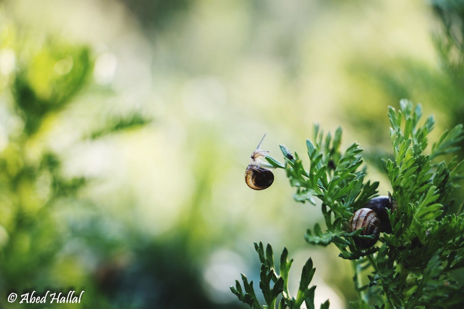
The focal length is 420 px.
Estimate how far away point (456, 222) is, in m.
0.159
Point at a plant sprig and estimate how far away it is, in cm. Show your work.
Pixel: (277, 283)
Edge pixels: (235, 280), (327, 300)
Size in the image = √((327 - 235)² + (300 - 280)²) = 94 px
Actual size ≈ 3.8 cm
Depth = focal length × actual size / size in the image = 420 × 3.8 / 94 = 17.0 cm
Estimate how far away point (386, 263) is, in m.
0.168
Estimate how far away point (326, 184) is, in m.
0.167
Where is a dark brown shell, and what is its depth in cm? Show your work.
Pixel: (369, 225)
Edge pixels: (363, 208), (368, 247)
Size in the image = √((368 - 363)² + (247 - 208)²) = 39 px
Actual size ≈ 1.5 cm
Depth = focal length × actual size / size in the image = 420 × 1.5 / 39 = 16.2 cm
